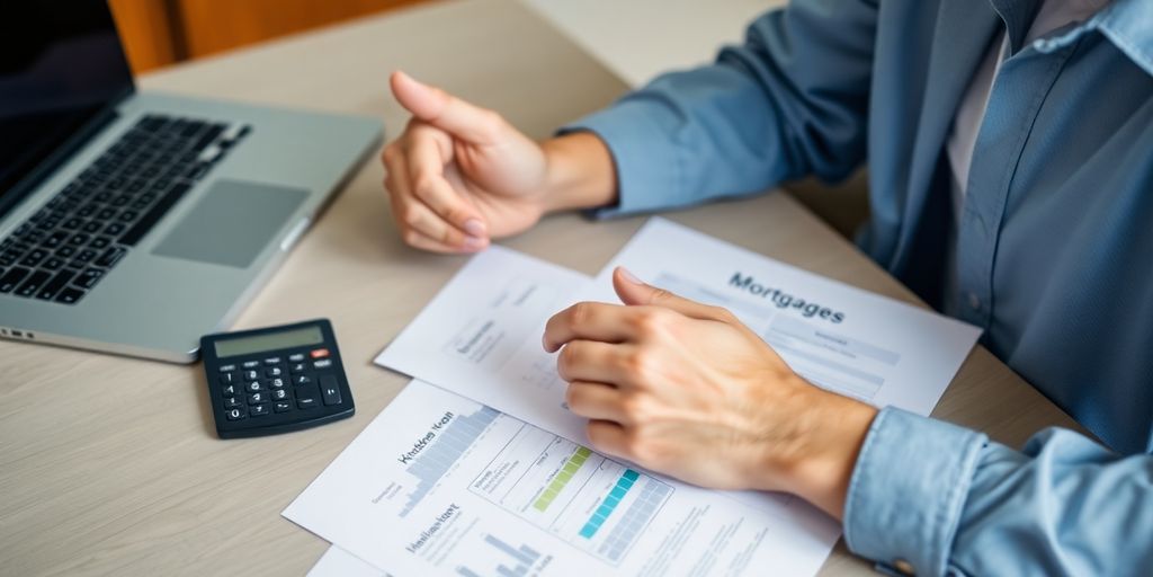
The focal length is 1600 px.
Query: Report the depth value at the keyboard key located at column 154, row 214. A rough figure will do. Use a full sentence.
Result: The keyboard key located at column 154, row 214 has a depth from the camera of 44 in.
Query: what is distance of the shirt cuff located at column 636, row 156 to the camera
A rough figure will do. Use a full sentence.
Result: The shirt cuff located at column 636, row 156 is at a depth of 46 in.
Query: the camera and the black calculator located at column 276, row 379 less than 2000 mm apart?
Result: Yes.
